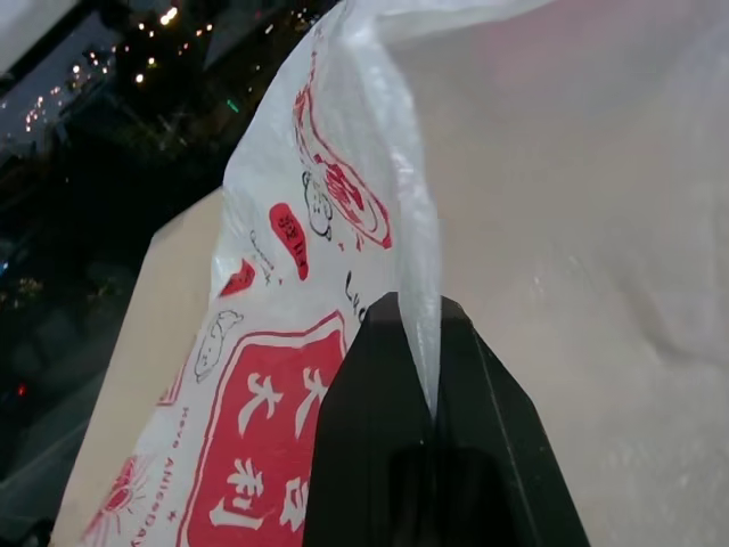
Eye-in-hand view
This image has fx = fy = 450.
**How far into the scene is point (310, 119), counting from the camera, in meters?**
I'd say 0.128 meters.

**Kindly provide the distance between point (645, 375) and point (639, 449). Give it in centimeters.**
They're about 3.0 centimeters apart.

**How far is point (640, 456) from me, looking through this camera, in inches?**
Depth: 6.4 inches.

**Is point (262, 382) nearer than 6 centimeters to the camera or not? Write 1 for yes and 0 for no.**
0

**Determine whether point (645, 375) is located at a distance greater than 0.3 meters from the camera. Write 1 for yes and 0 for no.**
0

